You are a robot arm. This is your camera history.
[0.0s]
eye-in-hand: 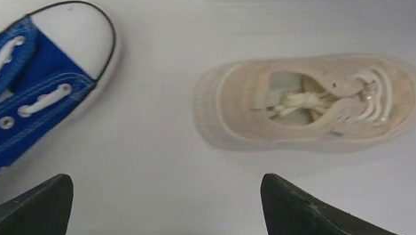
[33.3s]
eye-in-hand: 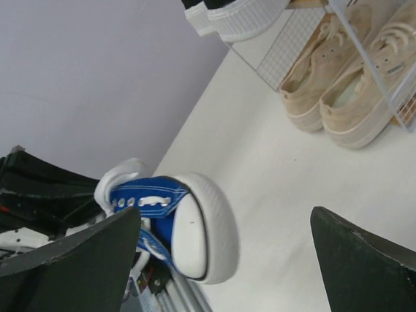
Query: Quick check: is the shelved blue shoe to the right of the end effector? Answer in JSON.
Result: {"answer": false}
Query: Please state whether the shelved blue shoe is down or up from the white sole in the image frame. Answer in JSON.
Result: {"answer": "down"}
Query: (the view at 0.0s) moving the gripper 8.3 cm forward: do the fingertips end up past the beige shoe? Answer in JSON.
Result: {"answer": false}
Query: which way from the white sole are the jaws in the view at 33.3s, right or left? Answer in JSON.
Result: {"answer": "left"}
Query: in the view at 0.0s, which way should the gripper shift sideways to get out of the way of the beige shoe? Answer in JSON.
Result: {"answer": "left"}
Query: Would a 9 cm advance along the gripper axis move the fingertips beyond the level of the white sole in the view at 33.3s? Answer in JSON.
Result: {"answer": false}
